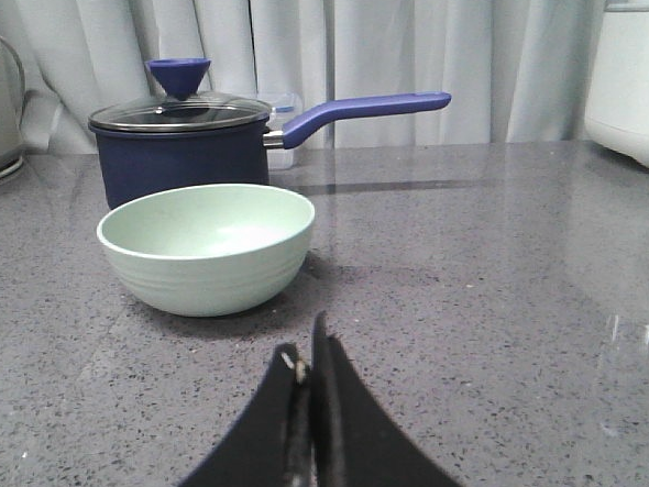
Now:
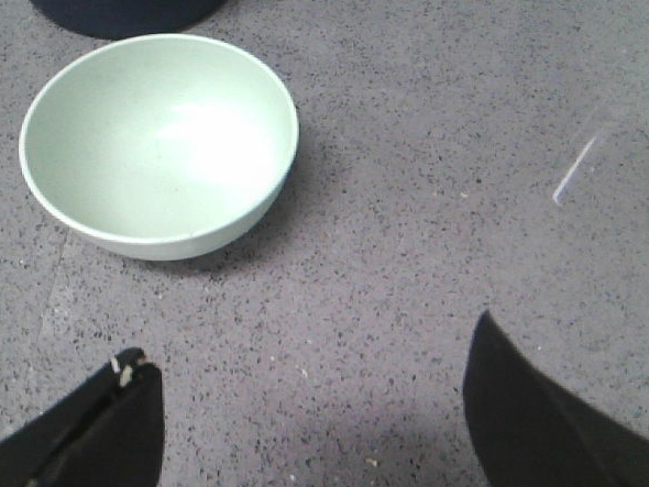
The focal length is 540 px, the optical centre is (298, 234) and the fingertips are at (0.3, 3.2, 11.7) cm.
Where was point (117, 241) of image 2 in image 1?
[172, 259]
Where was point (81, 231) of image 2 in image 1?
[142, 261]
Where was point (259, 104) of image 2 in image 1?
[284, 222]
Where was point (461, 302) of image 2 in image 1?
[482, 346]
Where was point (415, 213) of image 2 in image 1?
[427, 297]
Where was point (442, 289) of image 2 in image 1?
[462, 338]
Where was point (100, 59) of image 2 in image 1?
[162, 199]
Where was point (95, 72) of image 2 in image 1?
[158, 207]
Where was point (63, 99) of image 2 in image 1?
[131, 218]
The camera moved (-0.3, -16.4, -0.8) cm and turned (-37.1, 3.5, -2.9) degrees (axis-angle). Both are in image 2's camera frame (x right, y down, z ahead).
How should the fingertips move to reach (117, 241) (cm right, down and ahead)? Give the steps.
In image 1: (172, 259)
Lens distortion: small
With the camera's turn undone = (172, 259) rotated by (37.1, -3.5, 2.9) degrees = (113, -150)
Disparity in y = -150 - 241 = -391 px
Pixels from centre = -150 - 234 = -384 px
Depth = (focal length * move down - pixels from centre * move ahead) / disparity = (540 * (-16.4) - (-384) * (-0.8)) / (-391) = (-8856 - 307.2) / (-391) = -9163.2 / (-391) = 23.4 cm
Right of the camera = (x - centre x) * depth / focal length = (117 - 298) * 23.4 / 540 = -7.8 cm
Down from the camera = (y - centre y) * depth / focal length = (241 - 234) * 23.4 / 540 = 0.3 cm
From the fingertips = (right, down, depth) - fingertips = (-7.8, 0.3, 23.4) - (0.3, 3.2, 11.7) = (-8.1, -2.9, 11.7) cm
Between the fingers? no
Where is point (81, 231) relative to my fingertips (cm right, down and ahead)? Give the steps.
In image 1: (142, 261)
Lens distortion: small
With the camera's turn undone = (142, 261) rotated by (37.1, -3.5, 2.9) degrees = (75, -150)
Disparity in y = -150 - 231 = -381 px
Pixels from centre = -150 - 234 = -384 px
Depth = (focal length * move down - pixels from centre * move ahead) / disparity = (540 * (-16.4) - (-384) * (-0.8)) / (-381) = (-8856 - 307.2) / (-381) = -9163.2 / (-381) = 24.1 cm
Right of the camera = (x - centre x) * depth / focal length = (81 - 298) * 24.1 / 540 = -9.7 cm
Down from the camera = (y - centre y) * depth / focal length = (231 - 234) * 24.1 / 540 = -0.1 cm
From the fingertips = (right, down, depth) - fingertips = (-9.7, -0.1, 24.1) - (0.3, 3.2, 11.7) = (-10.0, -3.3, 12.4) cm
Between the fingers? no
